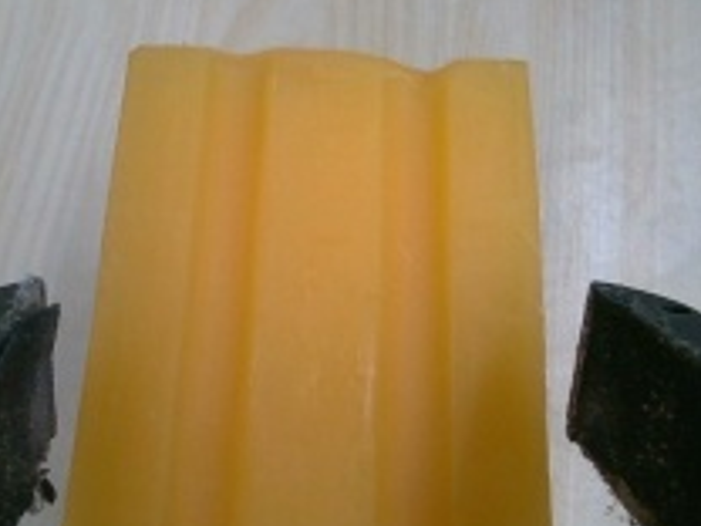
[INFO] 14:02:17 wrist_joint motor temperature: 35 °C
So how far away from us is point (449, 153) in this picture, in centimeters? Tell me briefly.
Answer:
Somewhere near 12.4 cm.
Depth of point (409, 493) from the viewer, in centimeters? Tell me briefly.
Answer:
It's 10.6 cm away.
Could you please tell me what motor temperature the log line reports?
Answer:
35 °C
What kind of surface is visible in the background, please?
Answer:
A pale, wood-grained surface
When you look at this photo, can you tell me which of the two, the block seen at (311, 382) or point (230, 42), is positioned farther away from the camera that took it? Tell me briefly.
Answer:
The farther one is point (230, 42).
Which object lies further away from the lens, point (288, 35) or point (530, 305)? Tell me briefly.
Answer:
Point (288, 35) lies farther out.
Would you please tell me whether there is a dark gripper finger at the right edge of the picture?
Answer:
Yes, there is a dark gripper finger at the right edge.
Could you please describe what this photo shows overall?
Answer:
A yellow-orange object with lengthwise grooves fills the middle of the view, resting on a pale surface with a wood-like grain. Two dark, worn gripper fingers come in from the left and right edges, one on each side of it.
